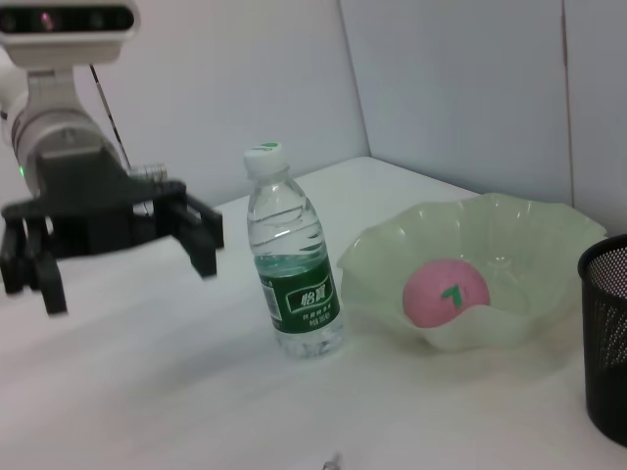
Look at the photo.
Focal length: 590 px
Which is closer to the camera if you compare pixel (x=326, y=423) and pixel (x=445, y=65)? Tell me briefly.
Pixel (x=326, y=423), I think.
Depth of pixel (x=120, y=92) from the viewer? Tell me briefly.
It's roughly 82.3 centimetres from the lens.
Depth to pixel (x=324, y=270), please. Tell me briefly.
I'd say 47.1 centimetres.
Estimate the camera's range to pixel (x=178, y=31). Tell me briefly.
The camera is 82.3 centimetres from pixel (x=178, y=31).
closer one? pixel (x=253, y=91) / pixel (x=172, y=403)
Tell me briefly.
Pixel (x=172, y=403) is closer to the camera.
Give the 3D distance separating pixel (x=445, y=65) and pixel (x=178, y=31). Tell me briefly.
About 36.7 centimetres.
